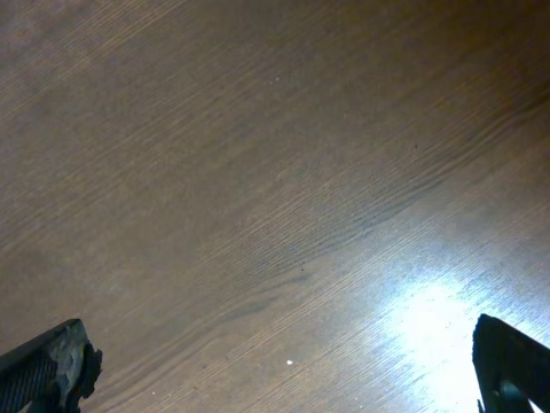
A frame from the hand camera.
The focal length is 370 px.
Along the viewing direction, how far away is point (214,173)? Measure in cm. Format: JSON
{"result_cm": 34.4}
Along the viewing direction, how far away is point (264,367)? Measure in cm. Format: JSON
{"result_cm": 35.4}
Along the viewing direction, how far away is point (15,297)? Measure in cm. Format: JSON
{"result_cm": 32.9}
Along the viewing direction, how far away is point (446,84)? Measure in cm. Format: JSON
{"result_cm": 36.2}
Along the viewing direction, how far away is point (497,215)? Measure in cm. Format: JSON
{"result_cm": 37.0}
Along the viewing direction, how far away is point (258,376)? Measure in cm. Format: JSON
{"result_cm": 35.4}
